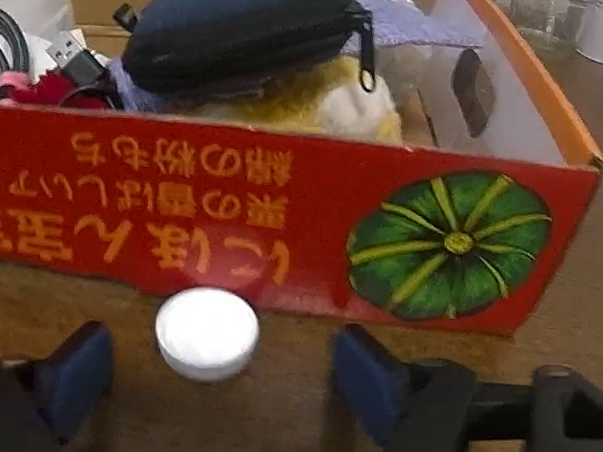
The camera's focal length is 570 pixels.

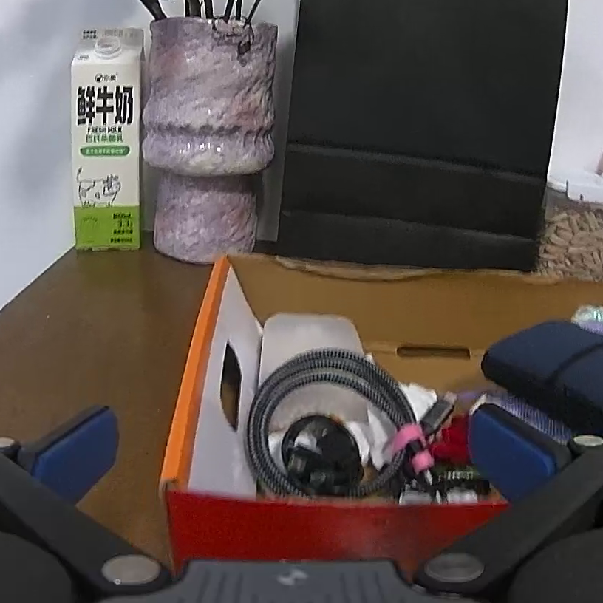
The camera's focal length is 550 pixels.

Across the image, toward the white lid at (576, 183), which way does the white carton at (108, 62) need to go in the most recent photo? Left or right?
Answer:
Right.
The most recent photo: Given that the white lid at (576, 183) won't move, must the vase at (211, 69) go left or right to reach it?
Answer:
Right.
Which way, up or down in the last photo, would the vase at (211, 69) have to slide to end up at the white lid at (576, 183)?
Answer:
Down.
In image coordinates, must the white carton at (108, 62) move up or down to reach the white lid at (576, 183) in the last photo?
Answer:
Down.
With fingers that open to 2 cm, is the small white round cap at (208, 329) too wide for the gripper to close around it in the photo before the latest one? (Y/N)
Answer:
Y.
